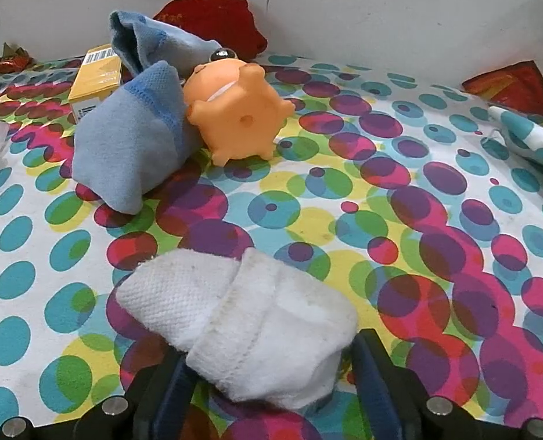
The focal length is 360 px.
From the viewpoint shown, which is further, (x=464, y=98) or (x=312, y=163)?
(x=464, y=98)

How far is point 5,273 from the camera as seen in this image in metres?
0.143

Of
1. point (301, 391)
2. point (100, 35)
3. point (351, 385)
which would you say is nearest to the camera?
point (301, 391)

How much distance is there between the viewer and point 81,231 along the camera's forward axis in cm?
16.2

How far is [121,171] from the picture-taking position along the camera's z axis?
146 millimetres

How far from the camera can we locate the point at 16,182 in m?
0.189

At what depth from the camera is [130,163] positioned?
14.6cm

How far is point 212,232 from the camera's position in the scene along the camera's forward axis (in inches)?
6.34

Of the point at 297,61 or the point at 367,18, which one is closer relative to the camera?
the point at 367,18

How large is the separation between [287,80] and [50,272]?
0.702 ft

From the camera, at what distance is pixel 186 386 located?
0.298 feet

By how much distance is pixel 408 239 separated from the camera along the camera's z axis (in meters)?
0.158

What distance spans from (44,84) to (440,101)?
373 millimetres

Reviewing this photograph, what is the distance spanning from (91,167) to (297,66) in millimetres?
200

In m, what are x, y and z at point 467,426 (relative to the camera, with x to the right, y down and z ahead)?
(0.044, 0.045, 0.061)

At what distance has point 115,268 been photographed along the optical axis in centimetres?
14.7

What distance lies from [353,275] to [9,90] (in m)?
0.387

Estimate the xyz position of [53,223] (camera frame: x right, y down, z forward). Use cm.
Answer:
(-11.6, 0.0, 16.6)

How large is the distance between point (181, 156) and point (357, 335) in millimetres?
115

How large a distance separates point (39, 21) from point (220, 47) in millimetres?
299

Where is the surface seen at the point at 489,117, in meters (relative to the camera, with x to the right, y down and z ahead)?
(0.176, -0.087, 0.245)

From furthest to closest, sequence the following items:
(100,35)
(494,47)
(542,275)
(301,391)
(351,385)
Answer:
(100,35), (494,47), (542,275), (351,385), (301,391)

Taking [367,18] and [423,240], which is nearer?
[423,240]
